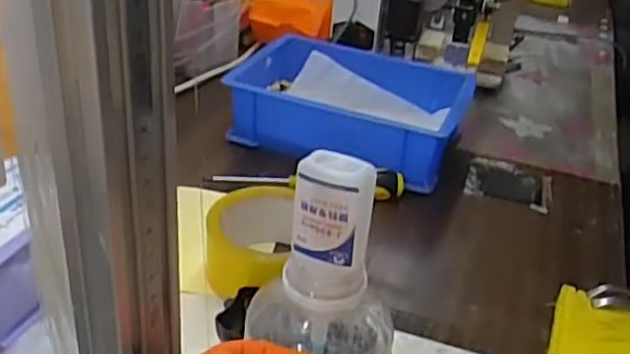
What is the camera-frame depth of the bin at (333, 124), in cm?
73.4
